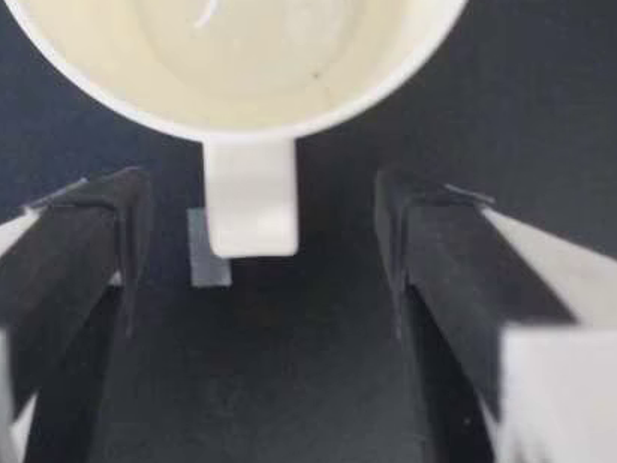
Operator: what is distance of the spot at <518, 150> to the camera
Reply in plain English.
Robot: I'd estimate 23.3cm.
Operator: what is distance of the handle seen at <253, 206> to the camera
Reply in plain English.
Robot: I'd estimate 16.2cm.
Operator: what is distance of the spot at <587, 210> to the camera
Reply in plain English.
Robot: I'd estimate 23.4cm.
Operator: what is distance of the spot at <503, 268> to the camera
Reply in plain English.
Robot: I'd estimate 8.3cm.
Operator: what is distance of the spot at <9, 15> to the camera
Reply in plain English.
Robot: I'd estimate 22.5cm.
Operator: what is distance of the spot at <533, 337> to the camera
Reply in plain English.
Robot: I'd estimate 6.9cm.
